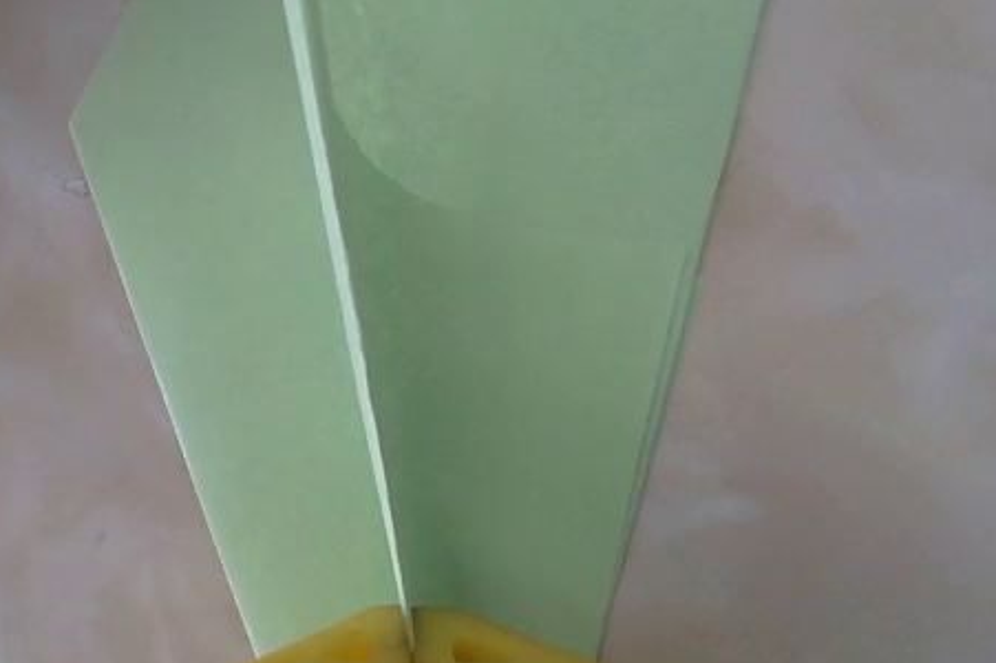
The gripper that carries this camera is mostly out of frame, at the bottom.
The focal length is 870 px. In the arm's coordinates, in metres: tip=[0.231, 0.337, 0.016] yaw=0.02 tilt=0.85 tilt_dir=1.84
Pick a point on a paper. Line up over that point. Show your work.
Paper: at (473, 93)
Where the gripper would land: (425, 653)
Gap right in the image ~ 0.009 m
Gap up in the image ~ 0.073 m
Image right, in the arm's axes = (cos(yaw), sin(yaw)) = (cos(0.02), sin(0.02)) = (1.000, 0.020)
Image up, in the arm's axes = (-sin(yaw), cos(yaw)) = (-0.020, 1.000)
Move = gap right * image right + gap up * image up = 0.009 * (1.000, 0.020) + 0.073 * (-0.020, 1.000) = (0.008, 0.073) m
Goal = tip + move = (0.231, 0.337) + (0.008, 0.073) = (0.239, 0.410) m
Length of the move = sqrt(0.008**2 + 0.073**2) = 0.073 m
Lined up to begin with (within 0.02 m)? 0.073 >= 0.02, so no
